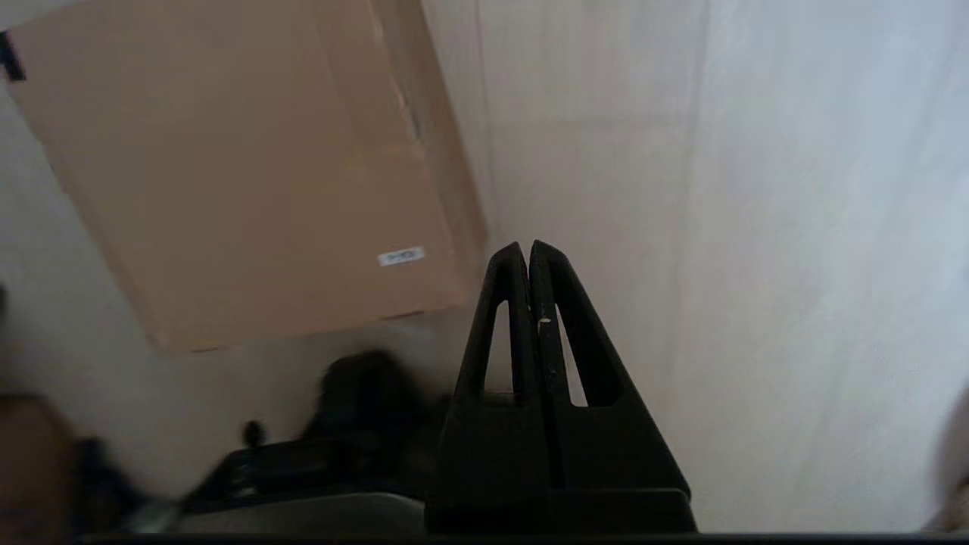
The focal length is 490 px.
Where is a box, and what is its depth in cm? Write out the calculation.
Pixel: (270, 237)
Edge pixels: (63, 187), (455, 127)
Apparent size = √((455 - 63)² + (187 - 127)²) = 397 px
Physical size ≈ 37.2 cm
Depth = focal length × physical size / apparent size = 490 × 37.2 / 397 = 45.9 cm
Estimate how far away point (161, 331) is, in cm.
50.8
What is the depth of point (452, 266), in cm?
44.4
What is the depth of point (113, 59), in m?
0.398
